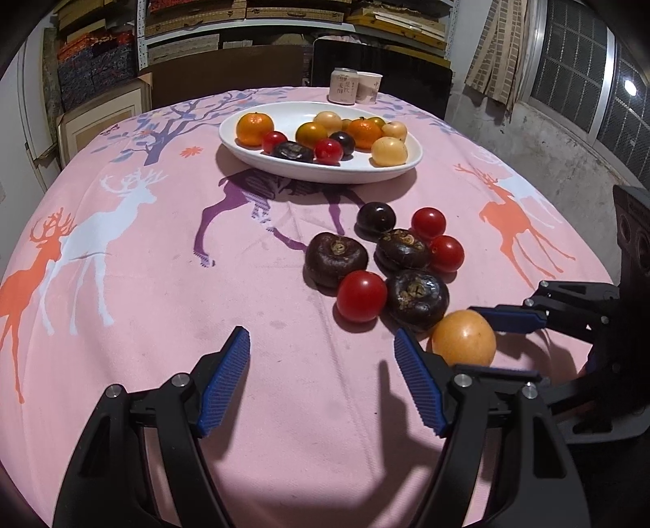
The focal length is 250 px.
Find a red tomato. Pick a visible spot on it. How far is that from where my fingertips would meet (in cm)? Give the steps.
Where the fingertips would meet: at (320, 332), depth: about 13.1 cm
Red tomato: at (362, 294), depth: about 13.4 cm
Forward = object depth - fingertip depth = 13.4 - 13.1 = 0.3 cm
Right of the fingertips: about 2.3 cm
Down from the fingertips: about -2.0 cm
Total distance = sqrt(forward^2 + right^2 + down^2) = sqrt(0.3^2 + 2.3^2 + (-2.0)^2) = 3.1 cm
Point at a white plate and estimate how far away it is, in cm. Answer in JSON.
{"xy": [289, 114], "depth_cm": 34.7}
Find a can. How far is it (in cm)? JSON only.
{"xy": [344, 81], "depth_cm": 44.9}
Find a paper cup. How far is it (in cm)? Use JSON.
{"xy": [369, 81], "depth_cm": 47.0}
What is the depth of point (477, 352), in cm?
11.2
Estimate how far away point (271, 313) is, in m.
0.148
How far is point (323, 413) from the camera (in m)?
0.112
